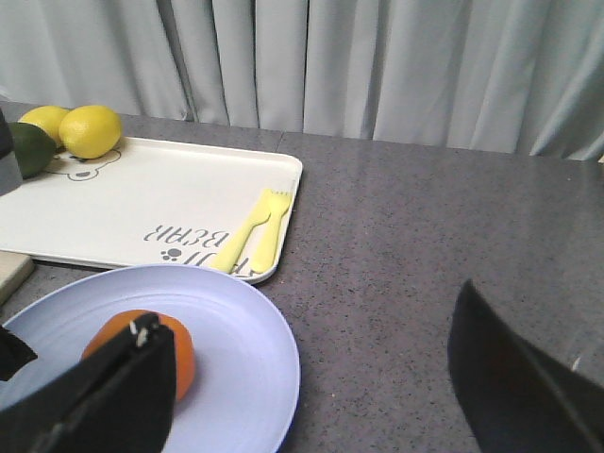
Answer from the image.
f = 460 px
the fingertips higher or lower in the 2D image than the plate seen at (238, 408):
higher
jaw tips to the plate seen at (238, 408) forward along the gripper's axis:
16 centimeters
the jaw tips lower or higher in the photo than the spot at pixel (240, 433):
higher
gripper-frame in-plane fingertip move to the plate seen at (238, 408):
5 centimeters left, 17 centimeters down
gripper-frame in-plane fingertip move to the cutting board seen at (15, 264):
26 centimeters left, 12 centimeters down
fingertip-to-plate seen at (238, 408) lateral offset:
5 centimeters left
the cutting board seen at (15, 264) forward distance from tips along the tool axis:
28 centimeters
